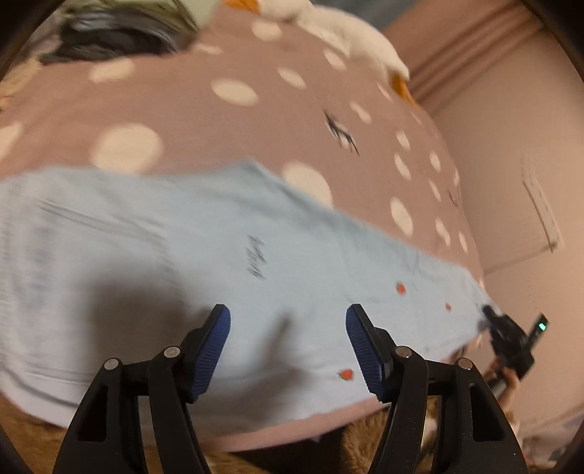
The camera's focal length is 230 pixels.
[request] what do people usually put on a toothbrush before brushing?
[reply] toothpaste
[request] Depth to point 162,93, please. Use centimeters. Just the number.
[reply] 18.9
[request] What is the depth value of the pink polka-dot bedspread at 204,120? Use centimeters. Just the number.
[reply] 20.7
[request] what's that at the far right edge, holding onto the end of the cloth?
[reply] it looks like another black robot gripper.
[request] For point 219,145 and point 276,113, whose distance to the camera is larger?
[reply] point 276,113
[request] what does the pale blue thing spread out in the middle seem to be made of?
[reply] soft fabric
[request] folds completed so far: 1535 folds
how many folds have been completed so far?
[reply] 1535 folds
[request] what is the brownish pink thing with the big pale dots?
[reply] a polka-dot bedspread
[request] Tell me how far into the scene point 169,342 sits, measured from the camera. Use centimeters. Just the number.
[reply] 11.5
